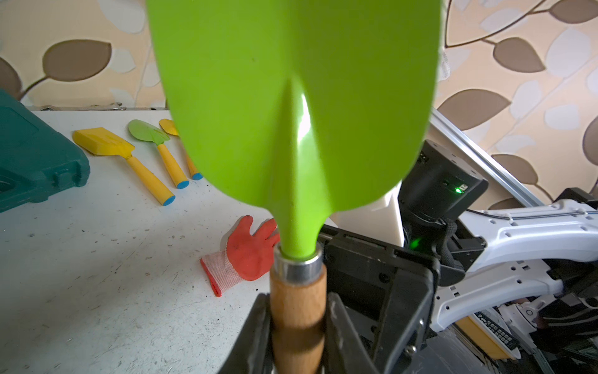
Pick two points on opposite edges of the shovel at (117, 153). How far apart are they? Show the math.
Physical span: about 18.8 cm
Edges: (83, 129), (170, 191)
Span in pixels = sqrt((170 - 83)^2 + (191 - 129)^2) = 107 px
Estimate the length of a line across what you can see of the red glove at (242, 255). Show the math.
Physical span: about 9.3 cm
Edges: (227, 240), (262, 275)
Span in pixels = sqrt((262 - 227)^2 + (275 - 240)^2) = 49 px
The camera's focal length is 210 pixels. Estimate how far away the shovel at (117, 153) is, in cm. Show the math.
Depth = focal length * physical span / span in pixels = 210 * 18.8 / 107 = 36.9 cm
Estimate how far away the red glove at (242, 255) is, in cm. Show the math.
Depth = focal length * physical span / span in pixels = 210 * 9.3 / 49 = 39.9 cm
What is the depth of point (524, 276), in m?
0.316
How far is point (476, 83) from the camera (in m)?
0.512
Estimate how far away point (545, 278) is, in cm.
30.3
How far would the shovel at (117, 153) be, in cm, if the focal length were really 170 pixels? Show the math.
Depth = focal length * physical span / span in pixels = 170 * 18.8 / 107 = 29.9 cm
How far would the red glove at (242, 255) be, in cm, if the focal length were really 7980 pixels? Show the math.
Depth = focal length * physical span / span in pixels = 7980 * 9.3 / 49 = 1514.6 cm
